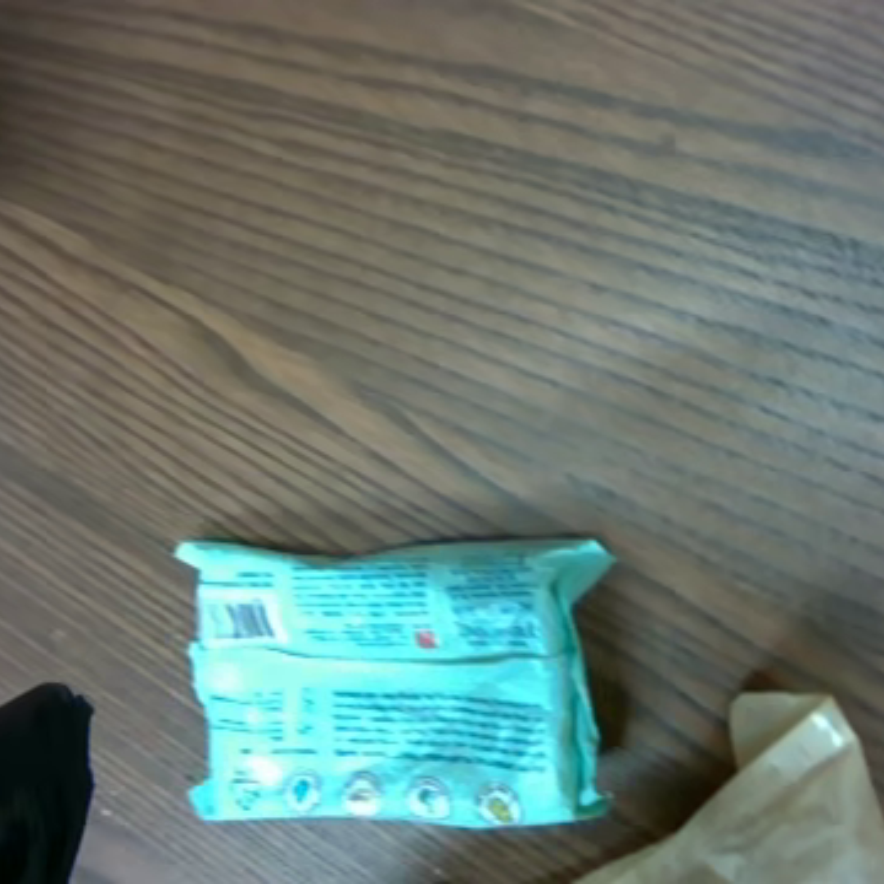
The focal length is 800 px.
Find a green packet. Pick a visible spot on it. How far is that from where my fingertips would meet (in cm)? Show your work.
Where the fingertips would meet: at (509, 730), depth ~ 9.5 cm
Green packet: at (389, 661), depth ~ 21.1 cm
Forward = object depth - fingertip depth = 21.1 - 9.5 = 11.6 cm
Right of the fingertips ~ -3.2 cm
Down from the fingertips ~ 2.4 cm
Total distance = sqrt(forward**2 + right**2 + down**2) = sqrt(11.6**2 + (-3.2)**2 + 2.4**2) = 12.3 cm
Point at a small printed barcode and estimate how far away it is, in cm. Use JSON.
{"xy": [241, 622], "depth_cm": 22.4}
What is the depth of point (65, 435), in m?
0.259
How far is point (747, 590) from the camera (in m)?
0.216
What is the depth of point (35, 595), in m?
0.261
